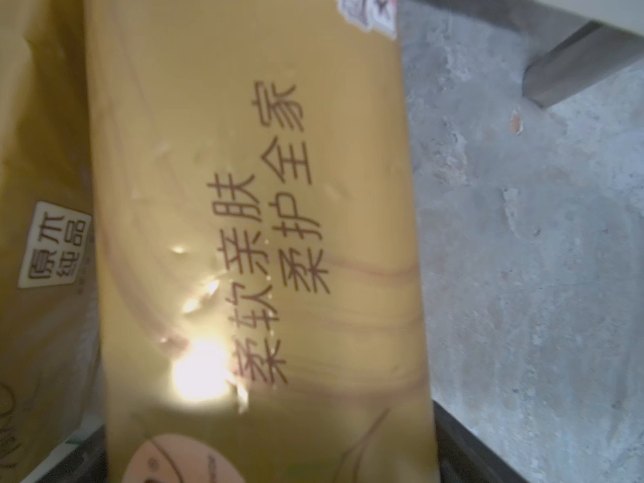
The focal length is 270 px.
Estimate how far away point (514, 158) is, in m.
0.144
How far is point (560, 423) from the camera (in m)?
0.142
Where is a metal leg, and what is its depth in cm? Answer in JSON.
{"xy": [600, 48], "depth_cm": 11.4}
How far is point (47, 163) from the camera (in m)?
0.078
